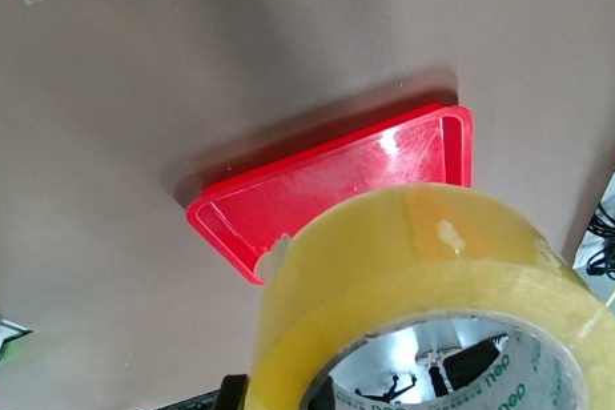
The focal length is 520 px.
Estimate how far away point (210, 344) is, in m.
1.00
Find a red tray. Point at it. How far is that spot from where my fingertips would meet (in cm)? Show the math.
Where the fingertips would meet: at (277, 404), depth: about 16.4 cm
Red tray: at (245, 210), depth: about 62.0 cm
Ahead = object depth - fingertip depth = 62.0 - 16.4 = 45.6 cm
Right of the fingertips: about -6.7 cm
Down from the fingertips: about -6.0 cm
Distance = sqrt(ahead^2 + right^2 + down^2) = sqrt(45.6^2 + (-6.7)^2 + (-6.0)^2) = 46.5 cm
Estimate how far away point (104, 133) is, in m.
0.48
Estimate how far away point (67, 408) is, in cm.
111.7
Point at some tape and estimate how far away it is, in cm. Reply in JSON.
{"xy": [400, 257], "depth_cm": 12.2}
